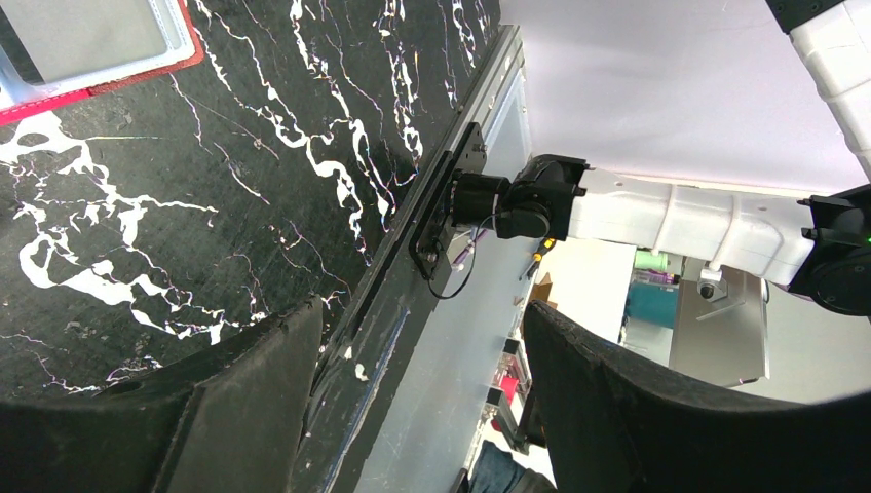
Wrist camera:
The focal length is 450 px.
<question>Which gripper side, left or right, should face away from the grey credit card at (68, 38) for a sideways push, as the camera sees it?
A) right B) left</question>
<answer>A) right</answer>
<question>If this photo were rotated a quarter turn anticlockwise, which part would the red cover at (26, 110) end up in, top or bottom?
A) top B) bottom</question>
<answer>B) bottom</answer>
